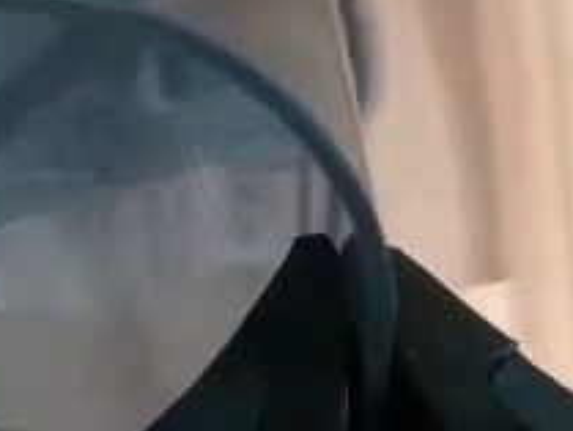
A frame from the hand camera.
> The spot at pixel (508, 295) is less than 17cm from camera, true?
no
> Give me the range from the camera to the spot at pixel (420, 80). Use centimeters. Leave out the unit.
30.3
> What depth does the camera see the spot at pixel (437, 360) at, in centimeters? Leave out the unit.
7.5
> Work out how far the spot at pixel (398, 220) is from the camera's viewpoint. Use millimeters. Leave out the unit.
315
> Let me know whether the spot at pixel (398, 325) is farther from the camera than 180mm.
no
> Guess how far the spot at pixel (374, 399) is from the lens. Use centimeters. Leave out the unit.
8.5
